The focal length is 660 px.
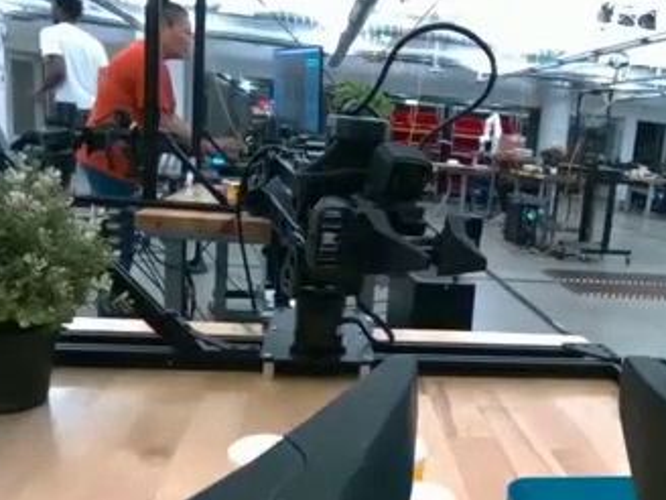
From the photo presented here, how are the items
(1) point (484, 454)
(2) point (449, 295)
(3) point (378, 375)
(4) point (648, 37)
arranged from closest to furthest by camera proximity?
(3) point (378, 375) → (1) point (484, 454) → (2) point (449, 295) → (4) point (648, 37)

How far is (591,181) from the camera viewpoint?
4.712 meters

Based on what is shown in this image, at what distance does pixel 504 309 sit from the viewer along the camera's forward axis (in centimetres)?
344.8

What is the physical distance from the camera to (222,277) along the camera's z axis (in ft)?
10.413

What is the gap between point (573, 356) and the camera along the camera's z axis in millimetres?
813

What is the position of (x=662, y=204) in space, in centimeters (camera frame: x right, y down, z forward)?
(258.5, -37.0, 486.9)

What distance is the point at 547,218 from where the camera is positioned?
4852 mm

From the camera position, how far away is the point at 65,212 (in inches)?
25.36

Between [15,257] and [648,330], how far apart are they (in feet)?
10.733

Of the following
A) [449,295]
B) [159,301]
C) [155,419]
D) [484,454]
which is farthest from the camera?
[449,295]

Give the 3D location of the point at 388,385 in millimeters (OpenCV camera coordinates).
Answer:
(8, 19, 94)

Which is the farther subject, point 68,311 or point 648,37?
point 648,37

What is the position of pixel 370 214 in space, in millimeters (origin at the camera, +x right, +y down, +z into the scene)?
(34, -30, 574)

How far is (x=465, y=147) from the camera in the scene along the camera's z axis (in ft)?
16.042

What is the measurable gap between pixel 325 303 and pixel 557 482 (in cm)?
40.6

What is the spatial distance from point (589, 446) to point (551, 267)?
4.034 meters

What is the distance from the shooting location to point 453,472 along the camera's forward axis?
0.543 meters

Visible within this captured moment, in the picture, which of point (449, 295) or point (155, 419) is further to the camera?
point (449, 295)

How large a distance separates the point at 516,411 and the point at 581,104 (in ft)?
15.025

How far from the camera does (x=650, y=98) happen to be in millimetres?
4790

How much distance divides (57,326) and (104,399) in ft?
0.345

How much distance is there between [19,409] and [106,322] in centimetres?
20.8

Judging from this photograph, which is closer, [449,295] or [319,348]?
[319,348]
